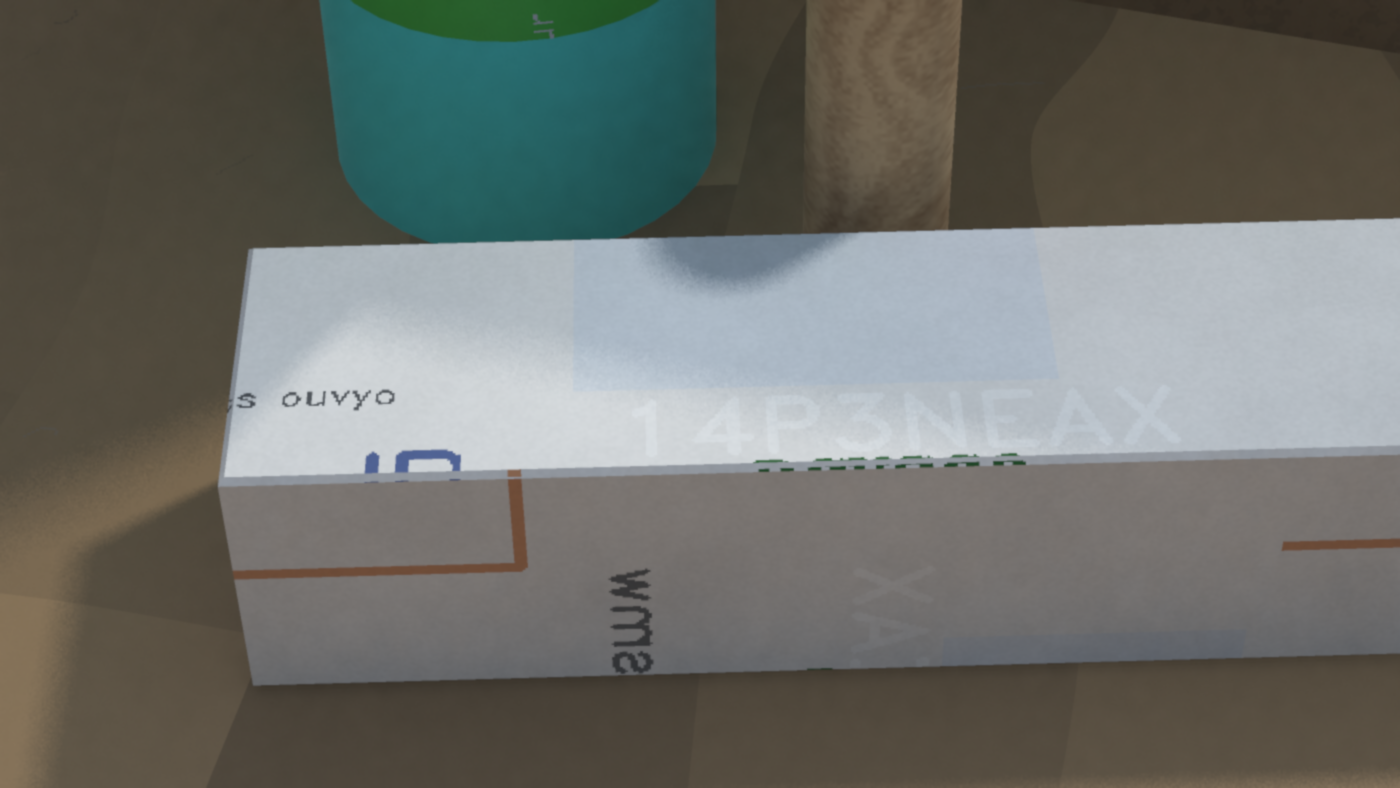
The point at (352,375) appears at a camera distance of 36 cm.
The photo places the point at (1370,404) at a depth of 36 cm.
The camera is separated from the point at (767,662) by 38 cm.
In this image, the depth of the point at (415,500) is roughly 35 cm.
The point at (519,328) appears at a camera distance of 37 cm.
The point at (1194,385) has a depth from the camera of 36 cm.
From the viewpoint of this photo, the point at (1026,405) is 36 cm away.
